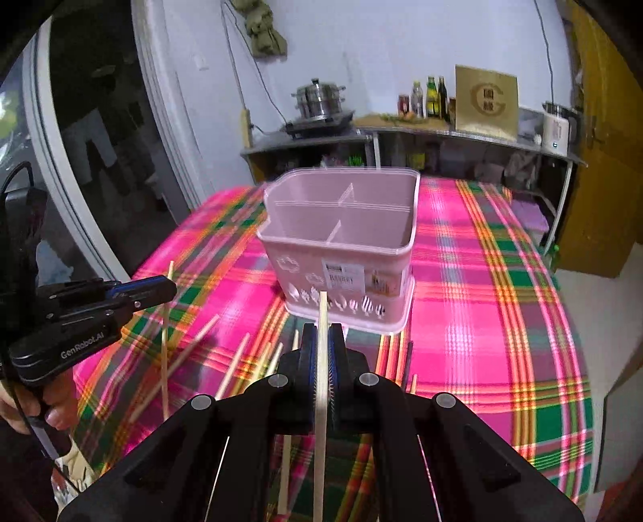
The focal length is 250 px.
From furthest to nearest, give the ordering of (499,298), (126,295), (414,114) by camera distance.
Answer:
(414,114) → (499,298) → (126,295)

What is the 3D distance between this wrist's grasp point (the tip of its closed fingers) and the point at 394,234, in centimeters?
13.4

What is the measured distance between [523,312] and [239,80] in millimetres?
1562

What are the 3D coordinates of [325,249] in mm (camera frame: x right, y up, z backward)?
(5, 17, -206)

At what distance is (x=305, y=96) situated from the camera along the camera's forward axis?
41.84 inches

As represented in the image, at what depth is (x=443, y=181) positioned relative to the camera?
1.646 ft

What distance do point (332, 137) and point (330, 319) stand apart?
1.01 metres

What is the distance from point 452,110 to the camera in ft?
3.29

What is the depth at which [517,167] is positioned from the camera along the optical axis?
3.171 ft

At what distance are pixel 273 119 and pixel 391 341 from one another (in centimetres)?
161.6

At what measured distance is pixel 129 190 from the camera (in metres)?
2.21

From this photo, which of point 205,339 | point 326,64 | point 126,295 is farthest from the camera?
point 326,64

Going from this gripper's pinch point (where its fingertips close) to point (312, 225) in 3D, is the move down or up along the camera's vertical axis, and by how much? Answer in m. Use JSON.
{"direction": "up", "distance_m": 0.082}

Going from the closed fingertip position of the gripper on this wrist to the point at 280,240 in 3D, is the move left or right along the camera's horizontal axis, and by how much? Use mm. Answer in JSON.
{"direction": "left", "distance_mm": 36}

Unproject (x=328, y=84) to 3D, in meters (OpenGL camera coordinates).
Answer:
(0.048, 0.962, -1.020)

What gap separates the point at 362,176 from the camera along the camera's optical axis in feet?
0.80

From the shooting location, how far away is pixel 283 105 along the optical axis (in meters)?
1.42

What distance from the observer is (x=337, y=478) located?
0.15 meters

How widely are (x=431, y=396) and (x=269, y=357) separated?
17.1 centimetres

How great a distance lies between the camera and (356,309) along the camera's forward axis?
0.25m

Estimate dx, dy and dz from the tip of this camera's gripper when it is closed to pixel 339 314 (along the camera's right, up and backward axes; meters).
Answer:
(0.020, -0.012, -0.135)

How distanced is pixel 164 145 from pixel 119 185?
1.86 meters

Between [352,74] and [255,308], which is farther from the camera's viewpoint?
[352,74]

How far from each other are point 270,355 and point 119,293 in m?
0.17

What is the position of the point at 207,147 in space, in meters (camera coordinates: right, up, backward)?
(-0.557, 0.608, -1.036)

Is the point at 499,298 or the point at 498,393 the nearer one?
the point at 498,393
